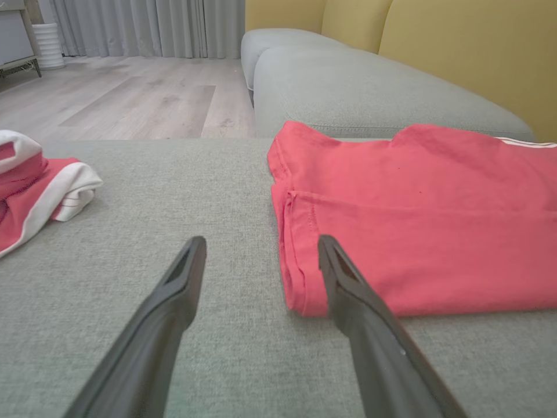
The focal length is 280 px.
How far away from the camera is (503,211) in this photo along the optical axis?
21.5cm

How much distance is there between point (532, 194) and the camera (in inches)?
9.22

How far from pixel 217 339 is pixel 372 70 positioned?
89.4 cm

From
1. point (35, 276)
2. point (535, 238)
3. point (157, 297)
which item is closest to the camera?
point (157, 297)

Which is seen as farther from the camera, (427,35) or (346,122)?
(427,35)

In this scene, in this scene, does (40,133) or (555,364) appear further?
(40,133)

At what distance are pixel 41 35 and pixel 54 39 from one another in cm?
12.5

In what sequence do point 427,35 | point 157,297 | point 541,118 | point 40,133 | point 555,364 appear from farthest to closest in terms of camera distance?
point 40,133
point 427,35
point 541,118
point 555,364
point 157,297

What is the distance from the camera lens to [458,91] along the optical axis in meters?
0.718

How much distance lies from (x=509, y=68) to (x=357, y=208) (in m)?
0.832

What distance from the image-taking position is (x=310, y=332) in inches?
5.47

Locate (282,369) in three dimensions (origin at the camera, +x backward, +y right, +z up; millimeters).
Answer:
(-124, 2, -72)

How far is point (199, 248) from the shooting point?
9.7 cm

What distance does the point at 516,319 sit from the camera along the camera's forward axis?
0.152 metres

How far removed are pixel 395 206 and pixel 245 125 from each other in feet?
4.374

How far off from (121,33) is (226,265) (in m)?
3.775

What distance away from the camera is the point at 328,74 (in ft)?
2.537

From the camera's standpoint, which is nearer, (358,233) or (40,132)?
(358,233)

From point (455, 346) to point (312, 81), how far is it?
0.698 m

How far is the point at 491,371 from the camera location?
13.0 cm

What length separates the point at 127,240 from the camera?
183mm

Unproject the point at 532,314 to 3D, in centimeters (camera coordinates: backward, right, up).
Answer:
(-15.4, 13.9, -5.7)

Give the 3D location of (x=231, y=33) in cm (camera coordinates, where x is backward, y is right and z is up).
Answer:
(-312.0, -50.7, 190.7)
